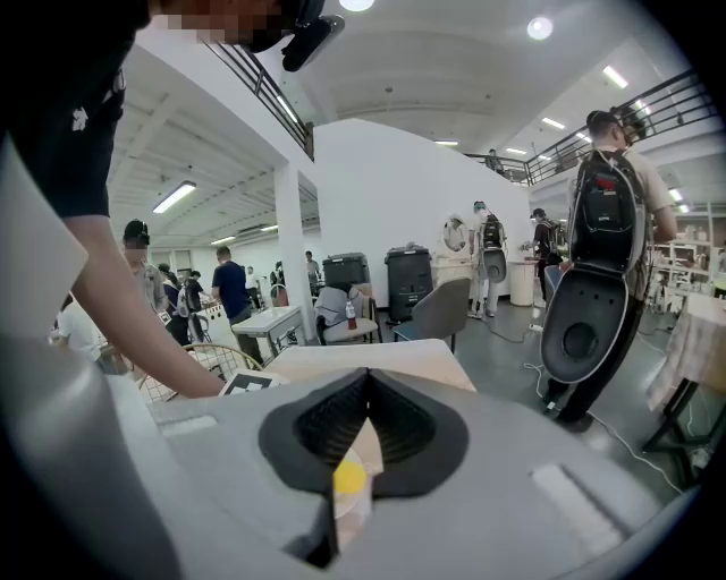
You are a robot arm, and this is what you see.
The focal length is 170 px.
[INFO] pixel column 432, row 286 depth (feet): 7
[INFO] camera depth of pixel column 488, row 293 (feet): 7
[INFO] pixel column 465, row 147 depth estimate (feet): 19
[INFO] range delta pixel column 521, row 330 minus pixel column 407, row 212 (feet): -3
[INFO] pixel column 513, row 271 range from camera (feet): 8
